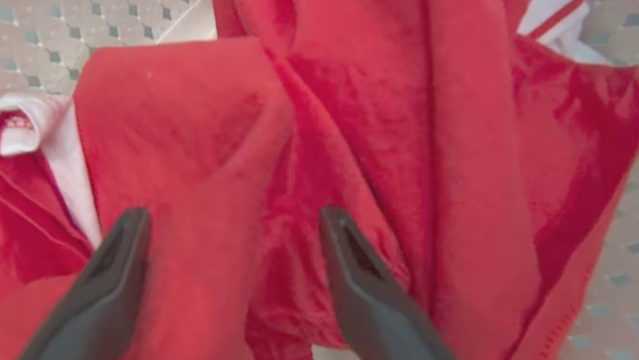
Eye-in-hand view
the point at (x=2, y=9) distance from viewpoint: 5.0 in
lens-to-point at (x=39, y=71) distance: 6.1 in
viewer distance to the point at (x=30, y=1): 5.2 in
